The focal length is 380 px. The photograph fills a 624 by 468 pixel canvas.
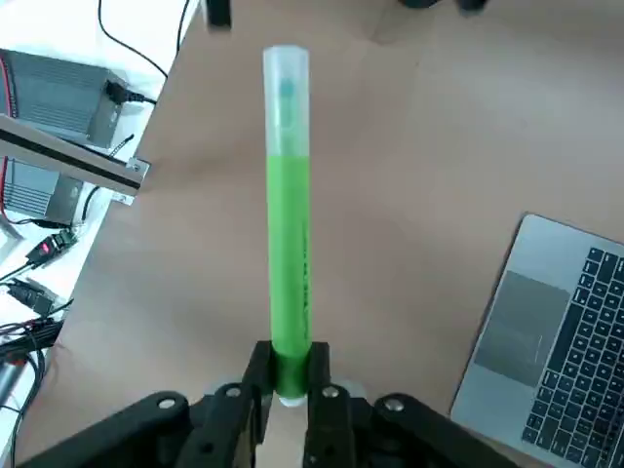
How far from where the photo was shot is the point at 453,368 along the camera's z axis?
0.523m

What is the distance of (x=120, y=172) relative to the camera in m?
0.569

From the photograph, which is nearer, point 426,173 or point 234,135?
point 426,173

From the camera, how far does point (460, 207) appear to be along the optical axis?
0.543 m

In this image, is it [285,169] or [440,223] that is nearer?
[285,169]

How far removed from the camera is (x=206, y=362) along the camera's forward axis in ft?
1.903

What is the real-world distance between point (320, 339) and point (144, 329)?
28.3 cm

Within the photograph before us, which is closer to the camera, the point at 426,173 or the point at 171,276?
the point at 426,173

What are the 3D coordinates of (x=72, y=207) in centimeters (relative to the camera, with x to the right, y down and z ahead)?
(-40.8, -5.5, 63.6)

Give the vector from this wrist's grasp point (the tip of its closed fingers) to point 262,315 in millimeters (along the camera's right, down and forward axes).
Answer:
(-69, 64, 417)

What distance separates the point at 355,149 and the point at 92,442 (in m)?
0.533

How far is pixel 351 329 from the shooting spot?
55.0 centimetres

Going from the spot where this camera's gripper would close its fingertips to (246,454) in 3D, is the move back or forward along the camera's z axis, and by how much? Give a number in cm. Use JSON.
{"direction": "back", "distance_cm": 5.2}

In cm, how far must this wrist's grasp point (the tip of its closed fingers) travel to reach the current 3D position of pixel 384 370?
42.0

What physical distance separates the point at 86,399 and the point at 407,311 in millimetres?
529

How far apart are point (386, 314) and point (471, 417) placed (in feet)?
0.583

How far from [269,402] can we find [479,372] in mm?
469

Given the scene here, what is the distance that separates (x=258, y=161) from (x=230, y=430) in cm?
54.0

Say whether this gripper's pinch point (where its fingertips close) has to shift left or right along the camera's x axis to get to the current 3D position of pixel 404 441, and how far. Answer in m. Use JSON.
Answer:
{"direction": "right", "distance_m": 0.031}

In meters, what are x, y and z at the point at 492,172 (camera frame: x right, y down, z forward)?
(0.257, -0.097, 0.540)

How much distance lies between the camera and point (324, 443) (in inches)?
3.19

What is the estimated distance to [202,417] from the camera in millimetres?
108

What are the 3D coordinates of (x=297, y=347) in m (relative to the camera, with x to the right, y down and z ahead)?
(-0.006, 0.040, 0.140)

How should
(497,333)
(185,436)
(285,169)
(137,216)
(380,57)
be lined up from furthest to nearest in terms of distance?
(137,216), (380,57), (497,333), (285,169), (185,436)

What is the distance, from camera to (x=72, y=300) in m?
0.629

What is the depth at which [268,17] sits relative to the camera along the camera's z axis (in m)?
0.618

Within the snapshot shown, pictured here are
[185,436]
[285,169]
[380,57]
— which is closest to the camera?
[185,436]
